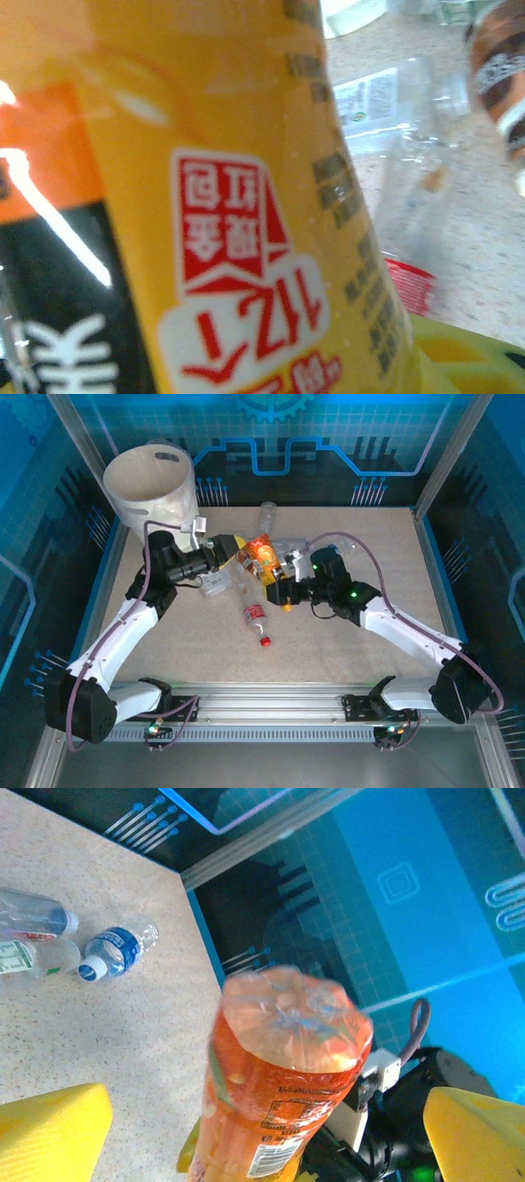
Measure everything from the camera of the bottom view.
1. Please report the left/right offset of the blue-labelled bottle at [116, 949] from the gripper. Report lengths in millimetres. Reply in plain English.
The TCP must translate sideways to align with the blue-labelled bottle at [116, 949], by 210 mm to the left.
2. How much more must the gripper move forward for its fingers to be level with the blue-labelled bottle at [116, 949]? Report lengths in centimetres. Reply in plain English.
For the fingertips to be even with the blue-labelled bottle at [116, 949], the arm must advance 34.2 cm.
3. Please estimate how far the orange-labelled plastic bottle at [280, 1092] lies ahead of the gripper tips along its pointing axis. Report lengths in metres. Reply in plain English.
Only counting the approach direction, the orange-labelled plastic bottle at [280, 1092] is forward of the fingertip plane by 0.012 m.
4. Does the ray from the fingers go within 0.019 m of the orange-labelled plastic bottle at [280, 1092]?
Yep.
